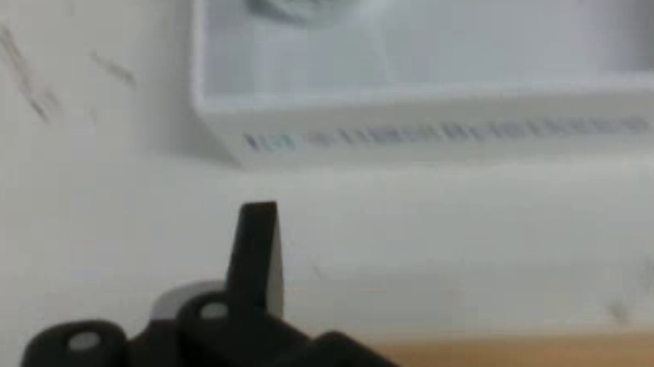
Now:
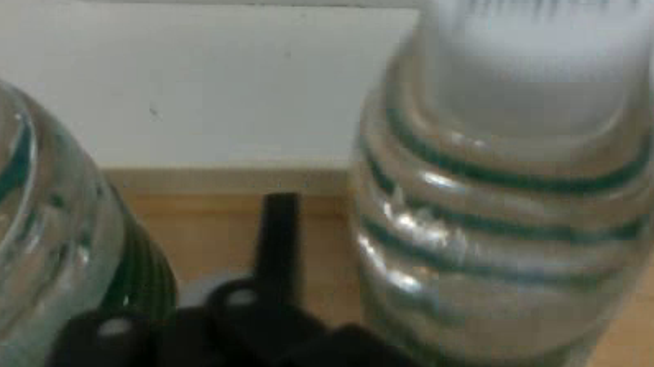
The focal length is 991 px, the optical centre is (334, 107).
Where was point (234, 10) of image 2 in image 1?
[372, 170]
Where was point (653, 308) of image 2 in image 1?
out of view
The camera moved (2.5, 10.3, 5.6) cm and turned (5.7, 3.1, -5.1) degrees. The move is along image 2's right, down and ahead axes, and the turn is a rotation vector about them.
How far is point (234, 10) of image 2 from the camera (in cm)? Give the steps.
In image 1: (372, 170)
Lens distortion: small
With the camera's turn undone = (372, 170) rotated by (-5.7, -3.1, 5.1) degrees = (308, 271)
Disparity in y = 271 - 10 = 261 px
Pixels from centre = 271 - 107 = 164 px
Depth = (focal length · move down - pixels from centre · move ahead) / disparity = (991 · 10.3 - 164 · 5.6) / 261 = (10207.3 - 918.4) / 261 = 9288.9 / 261 = 35.6 cm
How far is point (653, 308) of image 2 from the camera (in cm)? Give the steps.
In image 1: out of view, so can't triangulate
Depth by eye ≈ 29.5 cm
